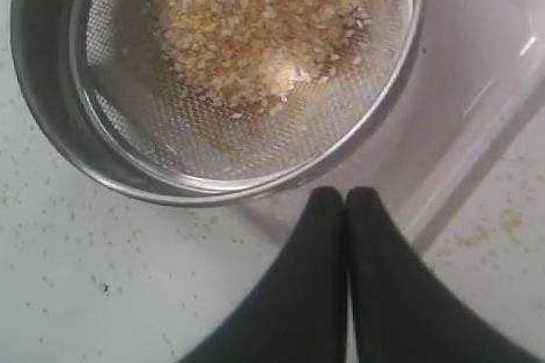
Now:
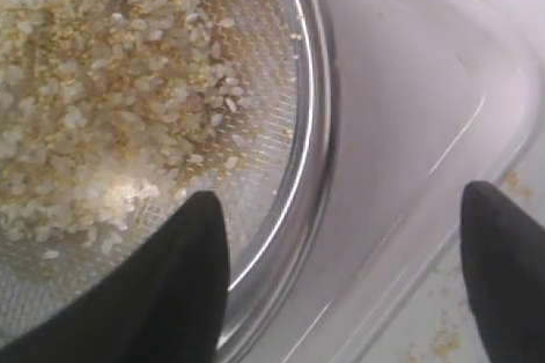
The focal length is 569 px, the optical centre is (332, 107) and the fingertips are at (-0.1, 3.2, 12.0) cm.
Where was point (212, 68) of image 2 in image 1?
[349, 1]
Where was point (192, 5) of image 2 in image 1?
out of view
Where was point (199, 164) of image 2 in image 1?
[336, 61]
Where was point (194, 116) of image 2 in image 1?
[337, 28]
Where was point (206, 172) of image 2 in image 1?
[340, 67]
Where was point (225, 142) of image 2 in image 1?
[354, 48]
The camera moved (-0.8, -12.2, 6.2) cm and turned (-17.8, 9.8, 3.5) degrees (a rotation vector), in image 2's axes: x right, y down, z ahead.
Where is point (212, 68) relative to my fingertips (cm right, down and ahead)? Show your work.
Match in image 1: (349, 1)
Lens distortion: small
Without the rotation = (349, 1) rotated by (17.8, -9.8, -3.5) degrees = (233, -201)
Disparity in y = -201 - 68 = -269 px
Pixels from centre = -201 - 107 = -308 px
Depth = (focal length · move down - pixels from centre · move ahead) / disparity = (569 · (-12.2) - (-308) · 6.2) / (-269) = (-6941.8 - (-1909.6)) / (-269) = -5032.2 / (-269) = 18.7 cm
Right of the camera = (x - centre x) · depth / focal length = (212 - 332) · 18.7 / 569 = -3.9 cm
Down from the camera = (y - centre y) · depth / focal length = (68 - 107) · 18.7 / 569 = -1.3 cm
From the fingertips = (right, down, depth) - fingertips = (-3.9, -1.3, 18.7) - (-0.1, 3.2, 12.0) = (-3.8, -4.5, 6.7) cm
Is that point where the fingertips would close? no
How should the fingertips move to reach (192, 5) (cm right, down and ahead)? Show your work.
Match in image 1: out of view, so can't triangulate
Depth by eye ≈ 18.0 cm
Right of the camera = (x - centre x) · depth / focal length = (192 - 332) · 18.0 / 569 = -4.4 cm
Down from the camera = (y - centre y) · depth / focal length = (5 - 107) · 18.0 / 569 = -3.2 cm
From the fingertips = (right, down, depth) - fingertips = (-4.4, -3.2, 18.0) - (-0.1, 3.2, 12.0) = (-4.3, -6.4, 6.0) cm
Is that point where the fingertips would close? no
